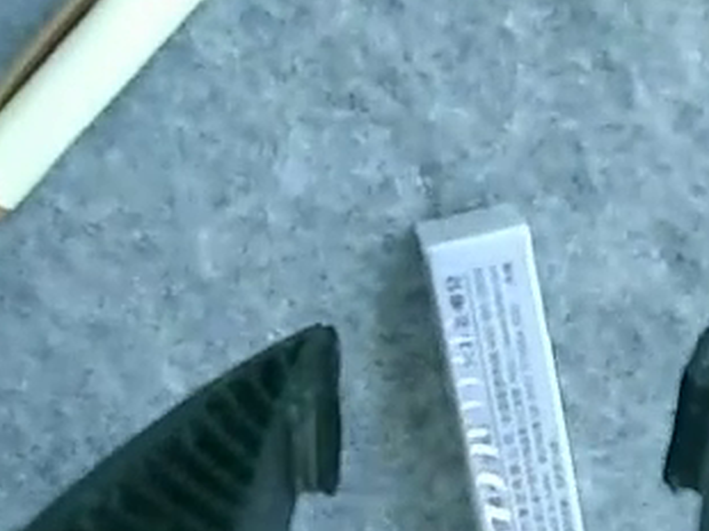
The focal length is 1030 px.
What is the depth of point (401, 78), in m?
0.158
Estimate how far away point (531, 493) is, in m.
0.153
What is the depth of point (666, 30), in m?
0.159
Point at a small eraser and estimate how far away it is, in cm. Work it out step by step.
Pixel: (502, 410)
Edges: (461, 421), (561, 399)
Size in the image = sqrt((561 - 461)**2 + (421 - 399)**2) = 102 px
True size ~ 1.5 cm
Distance from the camera = focal length * true size / size in the image = 1030 * 1.5 / 102 = 15.1 cm
